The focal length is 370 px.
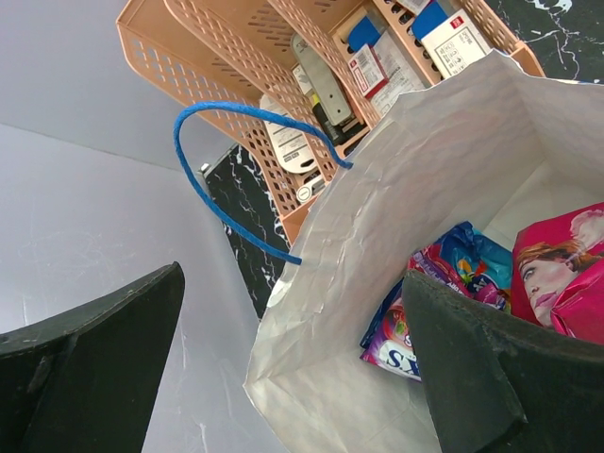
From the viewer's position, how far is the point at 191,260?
24.46 inches

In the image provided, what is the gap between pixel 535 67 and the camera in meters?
0.347

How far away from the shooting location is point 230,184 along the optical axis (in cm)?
69.1

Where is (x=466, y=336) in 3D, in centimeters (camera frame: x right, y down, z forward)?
(4.3, 2.7, 9.2)

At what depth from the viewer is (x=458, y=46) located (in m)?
0.429

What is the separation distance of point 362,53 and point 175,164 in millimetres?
401

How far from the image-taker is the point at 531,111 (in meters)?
0.259

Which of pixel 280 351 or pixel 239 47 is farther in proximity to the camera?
pixel 239 47

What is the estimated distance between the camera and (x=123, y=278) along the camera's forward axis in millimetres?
508

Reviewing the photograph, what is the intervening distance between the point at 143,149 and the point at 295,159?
0.911 ft

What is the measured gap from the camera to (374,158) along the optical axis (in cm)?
24.7

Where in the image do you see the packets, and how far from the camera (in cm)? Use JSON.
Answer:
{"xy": [453, 269], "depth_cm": 37.0}

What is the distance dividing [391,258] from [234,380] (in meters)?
0.339

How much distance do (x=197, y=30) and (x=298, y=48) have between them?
0.189 metres

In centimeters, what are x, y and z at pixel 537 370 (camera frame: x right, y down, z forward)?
(4.3, 2.5, 6.5)

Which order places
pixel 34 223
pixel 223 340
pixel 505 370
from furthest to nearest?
pixel 223 340 → pixel 34 223 → pixel 505 370

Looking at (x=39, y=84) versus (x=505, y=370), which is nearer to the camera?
(x=505, y=370)

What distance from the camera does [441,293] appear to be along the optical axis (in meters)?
0.111
